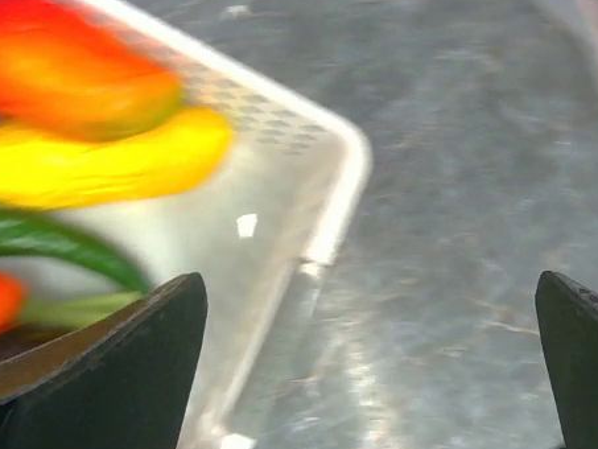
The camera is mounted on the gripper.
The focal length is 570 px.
Give the depth of the spot at pixel (335, 197) relative to the camera. Answer: About 10.2 inches.
Give the depth of the spot at pixel (268, 185) relative to the camera. Answer: About 13.2 inches.
Give the depth of the spot at pixel (330, 99) relative to the camera. Answer: About 13.8 inches.
